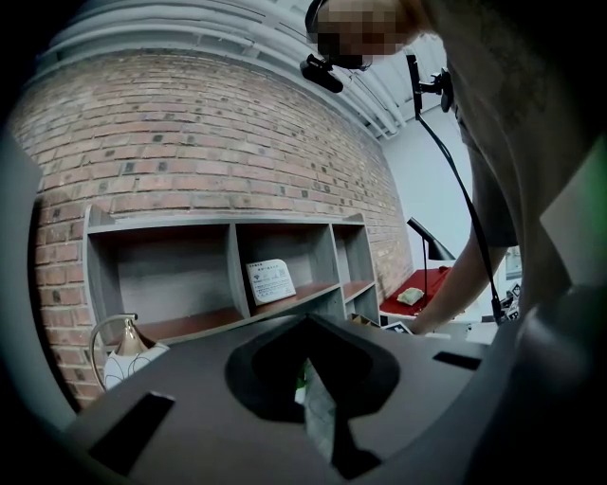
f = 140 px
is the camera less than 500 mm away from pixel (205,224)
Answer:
Yes
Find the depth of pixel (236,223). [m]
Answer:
0.29 m
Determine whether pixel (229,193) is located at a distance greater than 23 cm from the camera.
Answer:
Yes
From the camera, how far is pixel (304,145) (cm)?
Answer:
70 cm
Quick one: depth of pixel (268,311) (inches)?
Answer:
12 in
